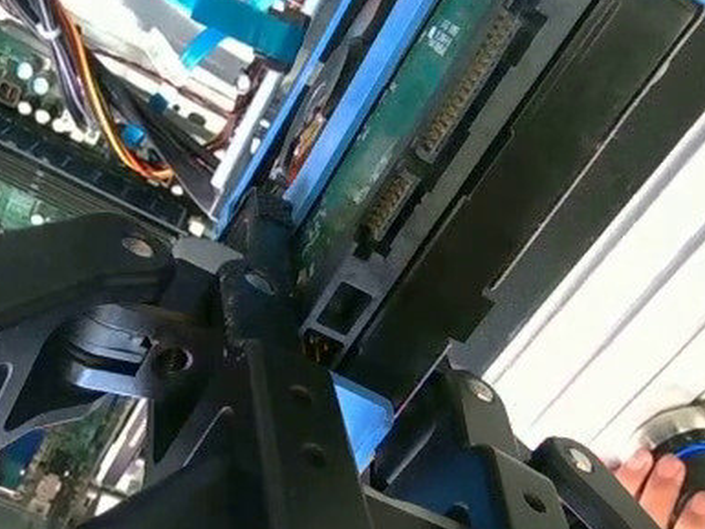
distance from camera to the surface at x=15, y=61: 33.8 centimetres
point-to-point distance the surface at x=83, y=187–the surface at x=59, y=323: 27.8 centimetres
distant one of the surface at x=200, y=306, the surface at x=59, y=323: the surface at x=200, y=306
